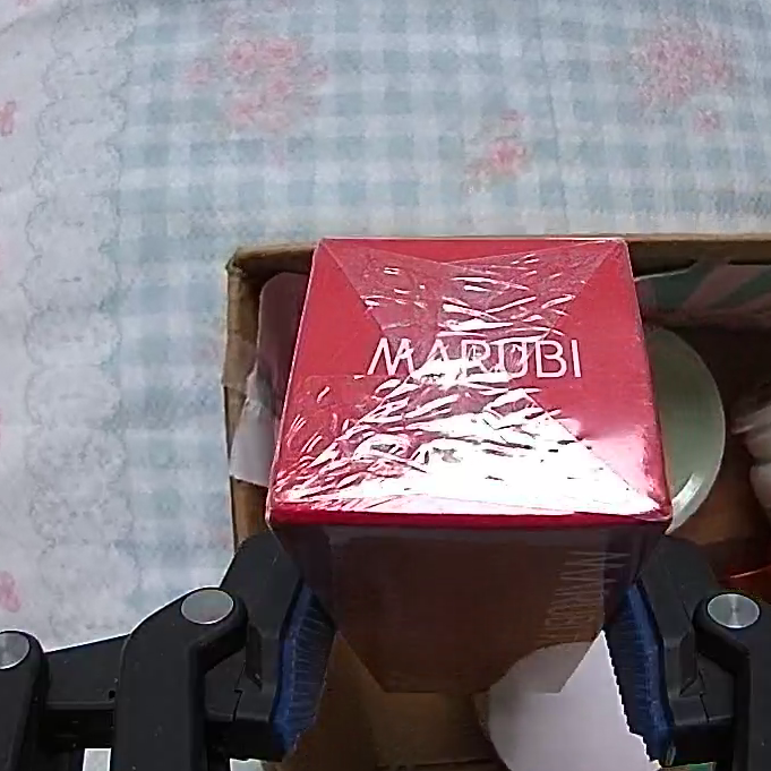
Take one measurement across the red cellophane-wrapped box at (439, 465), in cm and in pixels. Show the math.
Real span ≈ 3.9 cm
Edges: (273, 465), (661, 465)
Span in pixels = 661 - 273 = 388 px
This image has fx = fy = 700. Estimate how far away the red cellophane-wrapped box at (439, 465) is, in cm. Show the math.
Depth = focal length * real span / span in pixels = 700 * 3.9 / 388 = 7.0 cm
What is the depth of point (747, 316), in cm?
22.5
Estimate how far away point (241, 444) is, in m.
0.130
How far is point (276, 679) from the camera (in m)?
0.069
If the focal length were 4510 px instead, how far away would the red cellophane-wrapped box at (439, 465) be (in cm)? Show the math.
Depth = focal length * real span / span in pixels = 4510 * 3.9 / 388 = 45.3 cm
